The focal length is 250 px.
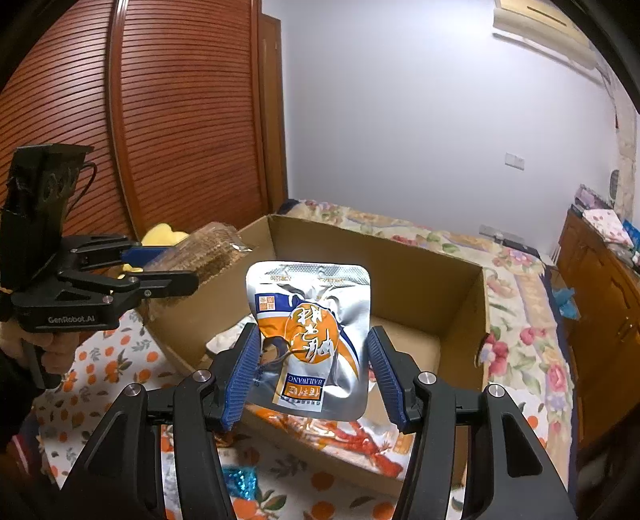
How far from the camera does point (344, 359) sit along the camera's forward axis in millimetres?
110

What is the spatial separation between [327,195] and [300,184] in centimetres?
29.5

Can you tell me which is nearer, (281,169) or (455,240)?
(455,240)

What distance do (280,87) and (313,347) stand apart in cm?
227.0

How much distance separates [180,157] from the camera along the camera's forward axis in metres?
0.761

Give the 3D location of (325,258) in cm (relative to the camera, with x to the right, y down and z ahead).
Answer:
(1.6, -1.0, 34.1)

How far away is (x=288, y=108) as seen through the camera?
6.169 feet

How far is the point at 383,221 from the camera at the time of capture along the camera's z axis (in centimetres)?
125.6

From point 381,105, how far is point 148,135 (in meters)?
1.612

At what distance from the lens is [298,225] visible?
34.0cm

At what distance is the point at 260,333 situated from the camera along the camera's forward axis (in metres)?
0.112

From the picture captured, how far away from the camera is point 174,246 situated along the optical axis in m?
0.181

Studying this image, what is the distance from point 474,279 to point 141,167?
926 mm

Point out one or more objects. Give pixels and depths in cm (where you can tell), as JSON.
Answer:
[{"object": "box", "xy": [380, 244], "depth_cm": 29.0}, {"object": "blue glittery packet", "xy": [240, 484]}]

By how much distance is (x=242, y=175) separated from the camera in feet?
3.540

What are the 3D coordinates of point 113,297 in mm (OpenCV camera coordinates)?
(-118, 19, 109)

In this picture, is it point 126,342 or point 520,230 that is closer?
point 126,342
